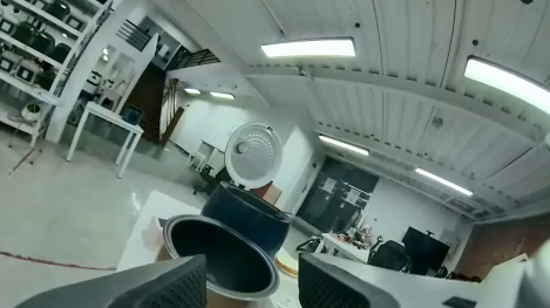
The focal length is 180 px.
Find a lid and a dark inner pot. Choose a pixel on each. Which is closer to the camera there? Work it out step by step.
Lid: pixel (255, 145), depth ≈ 69.9 cm
Dark inner pot: pixel (236, 266), depth ≈ 38.4 cm
Compare the depths: 38.4 < 69.9
Answer: dark inner pot
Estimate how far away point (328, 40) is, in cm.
139.8
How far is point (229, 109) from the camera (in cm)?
501.2
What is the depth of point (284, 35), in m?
2.113
